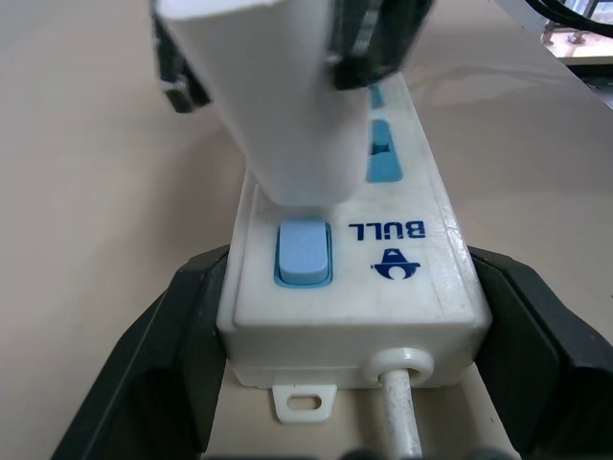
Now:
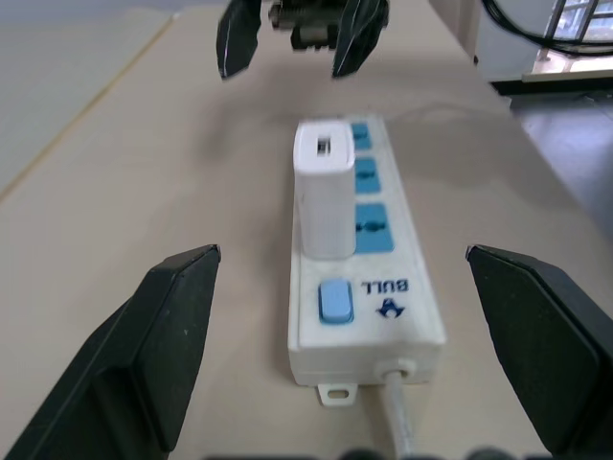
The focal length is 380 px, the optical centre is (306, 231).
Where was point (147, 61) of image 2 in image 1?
out of view
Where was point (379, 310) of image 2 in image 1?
[377, 267]
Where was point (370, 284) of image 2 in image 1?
[362, 225]
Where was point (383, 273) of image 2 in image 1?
[385, 211]
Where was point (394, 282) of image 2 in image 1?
[402, 224]
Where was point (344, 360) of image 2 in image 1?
[314, 349]
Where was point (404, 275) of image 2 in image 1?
[419, 214]
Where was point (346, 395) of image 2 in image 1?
[317, 404]
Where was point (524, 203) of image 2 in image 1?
[570, 144]
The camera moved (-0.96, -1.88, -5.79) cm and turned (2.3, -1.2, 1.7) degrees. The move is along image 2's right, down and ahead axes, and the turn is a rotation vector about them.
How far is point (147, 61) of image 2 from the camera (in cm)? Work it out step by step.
In image 1: out of view, so can't triangulate
Estimated depth ≈ 44.8 cm
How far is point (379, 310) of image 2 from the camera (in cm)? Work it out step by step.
In image 1: (377, 267)
Lens distortion: small
Without the rotation = (377, 267) rotated by (-2.3, 1.2, -1.7) degrees = (387, 280)
Shift in y = 280 - 310 = -30 px
Pixels from centre = 280 - 231 = 49 px
Depth = (focal length · move down - pixels from centre · move ahead) / shift = (380 · (-1.88) - 49 · (-5.79)) / (-30) = (-714.4 - (-283.71)) / (-30) = -430.69 / (-30) = 14.4 cm
